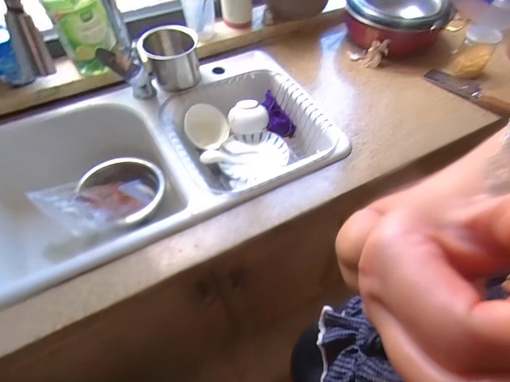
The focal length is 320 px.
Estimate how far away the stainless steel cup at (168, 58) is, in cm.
79.1
